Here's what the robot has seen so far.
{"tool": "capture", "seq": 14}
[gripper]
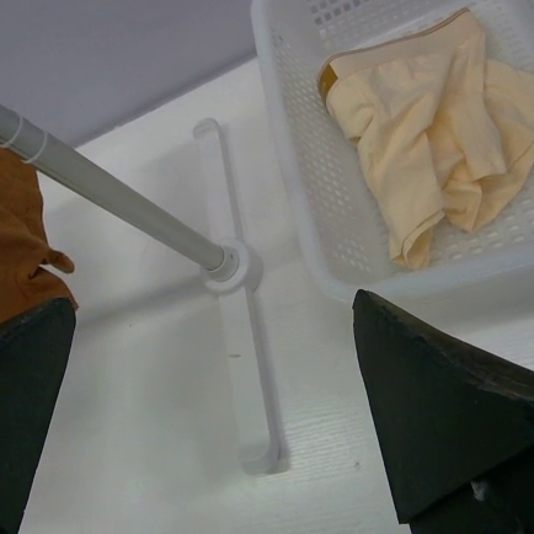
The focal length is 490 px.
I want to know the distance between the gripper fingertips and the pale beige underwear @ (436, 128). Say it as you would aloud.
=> thirty-three centimetres
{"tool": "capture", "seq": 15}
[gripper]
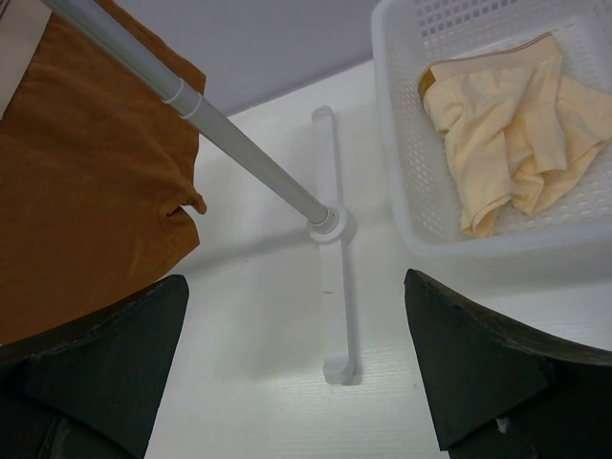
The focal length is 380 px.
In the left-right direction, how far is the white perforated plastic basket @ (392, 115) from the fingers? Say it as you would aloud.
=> right: nine centimetres
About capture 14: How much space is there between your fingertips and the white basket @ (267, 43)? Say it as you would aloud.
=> thirty-six centimetres
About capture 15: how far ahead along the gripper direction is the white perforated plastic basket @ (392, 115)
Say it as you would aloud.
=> twenty-six centimetres
